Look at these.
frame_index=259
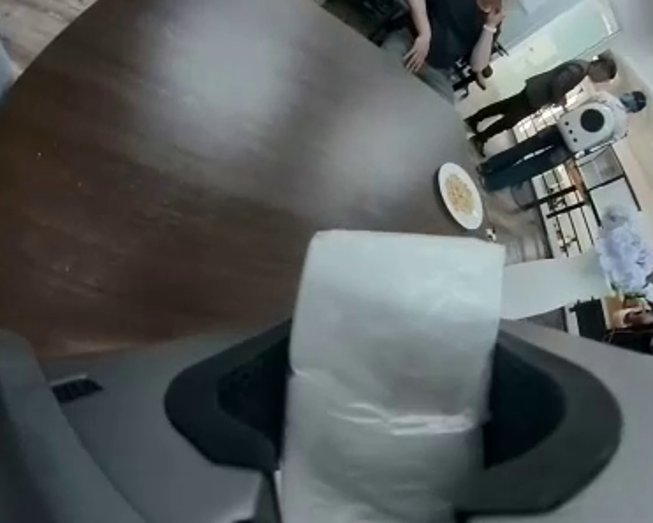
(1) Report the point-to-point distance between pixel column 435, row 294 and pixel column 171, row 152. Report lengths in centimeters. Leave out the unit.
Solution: 29.2
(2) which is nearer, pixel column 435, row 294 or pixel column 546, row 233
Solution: pixel column 435, row 294
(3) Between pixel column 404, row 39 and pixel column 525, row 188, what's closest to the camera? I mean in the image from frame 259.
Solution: pixel column 404, row 39
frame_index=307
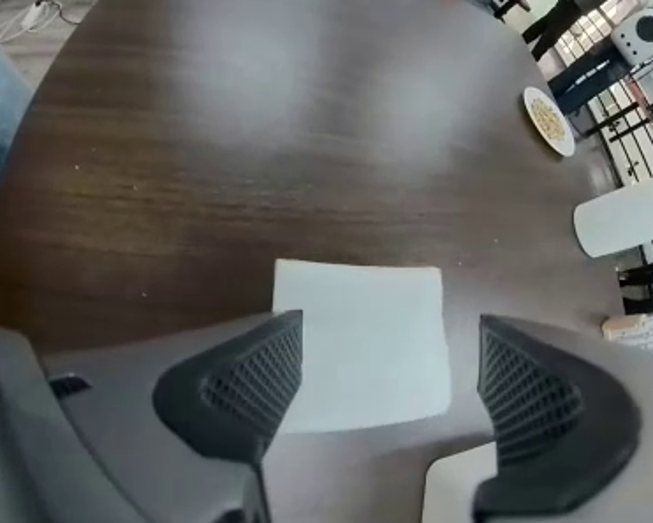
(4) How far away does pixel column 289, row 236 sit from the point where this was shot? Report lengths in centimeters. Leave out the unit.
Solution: 20.2
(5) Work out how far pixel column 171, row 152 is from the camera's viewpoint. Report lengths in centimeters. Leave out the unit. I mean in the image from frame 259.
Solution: 25.3
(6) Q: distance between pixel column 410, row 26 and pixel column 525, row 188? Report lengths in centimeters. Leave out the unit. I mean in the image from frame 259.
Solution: 297.1
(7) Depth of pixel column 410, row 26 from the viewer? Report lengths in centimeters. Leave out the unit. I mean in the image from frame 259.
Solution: 92.3
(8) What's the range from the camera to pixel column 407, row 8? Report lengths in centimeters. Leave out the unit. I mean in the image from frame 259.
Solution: 80.4
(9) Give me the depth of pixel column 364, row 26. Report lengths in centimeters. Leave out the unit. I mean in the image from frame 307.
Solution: 25.4
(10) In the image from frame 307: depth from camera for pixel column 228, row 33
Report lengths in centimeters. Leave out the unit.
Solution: 20.6
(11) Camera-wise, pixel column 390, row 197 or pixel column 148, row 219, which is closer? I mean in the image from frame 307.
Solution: pixel column 148, row 219
